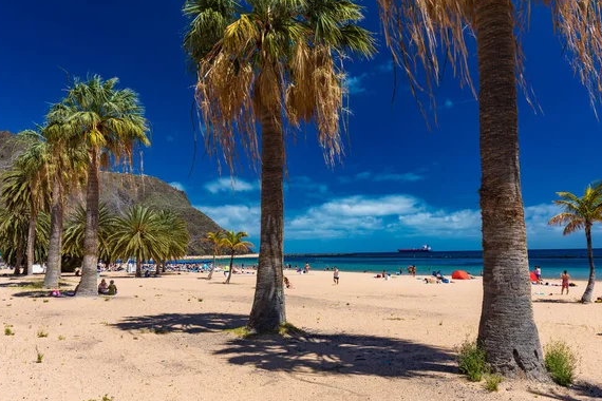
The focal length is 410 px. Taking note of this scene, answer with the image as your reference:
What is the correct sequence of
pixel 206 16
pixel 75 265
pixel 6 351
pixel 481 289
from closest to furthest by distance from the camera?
1. pixel 6 351
2. pixel 206 16
3. pixel 481 289
4. pixel 75 265

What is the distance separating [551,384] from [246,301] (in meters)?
15.9

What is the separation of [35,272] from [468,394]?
48.2 meters

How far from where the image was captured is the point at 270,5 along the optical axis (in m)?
9.99

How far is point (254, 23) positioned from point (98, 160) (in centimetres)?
1182

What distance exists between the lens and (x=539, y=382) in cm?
590

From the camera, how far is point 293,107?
434 inches

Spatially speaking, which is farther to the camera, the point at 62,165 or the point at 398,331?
the point at 62,165

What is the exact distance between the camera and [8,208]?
35285 millimetres

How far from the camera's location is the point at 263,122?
10.9 m

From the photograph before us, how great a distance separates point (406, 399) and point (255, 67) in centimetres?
843

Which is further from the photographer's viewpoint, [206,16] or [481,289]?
[481,289]

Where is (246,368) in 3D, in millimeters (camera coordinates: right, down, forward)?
(-962, 2977, 7280)

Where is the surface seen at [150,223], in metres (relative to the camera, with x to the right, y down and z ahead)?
(-16.22, 2.44, 44.30)

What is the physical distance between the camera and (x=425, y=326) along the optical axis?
1253cm

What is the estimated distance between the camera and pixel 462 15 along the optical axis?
7070 millimetres

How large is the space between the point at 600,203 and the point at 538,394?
58.5 ft

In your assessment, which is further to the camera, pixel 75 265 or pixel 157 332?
pixel 75 265

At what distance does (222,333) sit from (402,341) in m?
4.55

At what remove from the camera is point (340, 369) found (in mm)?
7166

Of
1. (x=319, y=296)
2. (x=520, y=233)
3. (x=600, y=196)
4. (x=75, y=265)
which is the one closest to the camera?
(x=520, y=233)

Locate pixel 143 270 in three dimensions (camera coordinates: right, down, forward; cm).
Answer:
(-2211, 983, 5761)

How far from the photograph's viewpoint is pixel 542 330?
11.8m
